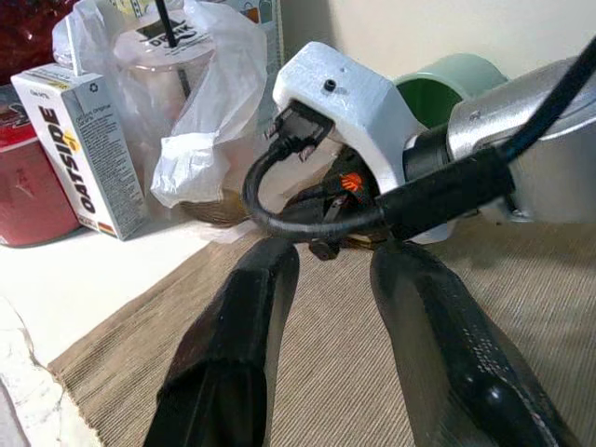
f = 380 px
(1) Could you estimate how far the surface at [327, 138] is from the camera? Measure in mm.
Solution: The depth is 175 mm.
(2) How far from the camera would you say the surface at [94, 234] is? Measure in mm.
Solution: The camera is 300 mm from the surface at [94, 234].
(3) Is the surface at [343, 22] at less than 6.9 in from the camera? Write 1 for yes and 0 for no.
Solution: 0
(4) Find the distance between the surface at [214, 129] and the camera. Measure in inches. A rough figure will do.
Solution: 9 in or so.
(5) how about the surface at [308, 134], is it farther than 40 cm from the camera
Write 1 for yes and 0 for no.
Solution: 0
